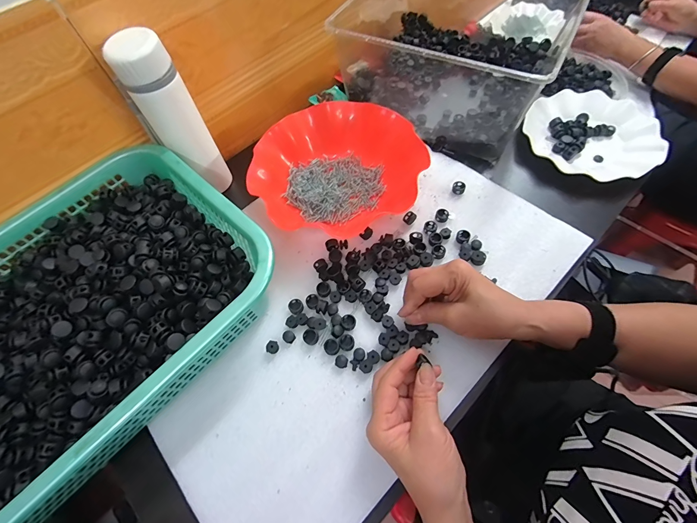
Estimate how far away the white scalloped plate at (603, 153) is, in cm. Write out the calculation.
Endpoints: (524, 117), (667, 152)
Physical size ≈ 22.6 cm
Size in pixels = √((667 − 524)² + (152 − 117)²) = 147 px
Focal length ≈ 330 px
Distance from the camera = focal length × physical size / size in pixels = 330 × 22.6 / 147 = 50.7 cm
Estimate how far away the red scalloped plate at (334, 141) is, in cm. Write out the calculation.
Endpoints: (249, 165), (430, 165)
Physical size ≈ 25.3 cm
Size in pixels = 430 − 249 = 181 px
Distance from the camera = focal length × physical size / size in pixels = 330 × 25.3 / 181 = 46.1 cm
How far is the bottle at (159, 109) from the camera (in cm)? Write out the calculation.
Endpoints: (120, 30), (224, 191)
Physical size ≈ 24.7 cm
Size in pixels = √((224 − 120)² + (191 − 30)²) = 192 px
Distance from the camera = focal length × physical size / size in pixels = 330 × 24.7 / 192 = 42.5 cm
